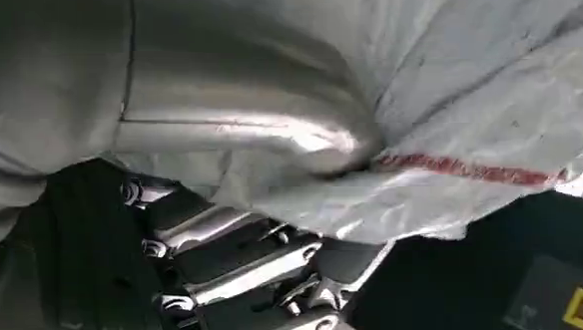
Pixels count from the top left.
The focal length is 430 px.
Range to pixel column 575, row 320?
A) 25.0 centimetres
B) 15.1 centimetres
A)

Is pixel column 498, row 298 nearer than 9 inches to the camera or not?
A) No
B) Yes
A)

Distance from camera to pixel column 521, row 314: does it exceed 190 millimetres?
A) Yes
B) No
A)

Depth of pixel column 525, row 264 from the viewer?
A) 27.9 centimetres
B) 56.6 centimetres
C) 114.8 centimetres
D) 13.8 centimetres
A)

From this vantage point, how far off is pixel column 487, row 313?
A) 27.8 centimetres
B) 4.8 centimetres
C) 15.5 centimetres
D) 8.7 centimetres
A)

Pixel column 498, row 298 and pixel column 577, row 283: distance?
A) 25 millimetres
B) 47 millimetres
B)

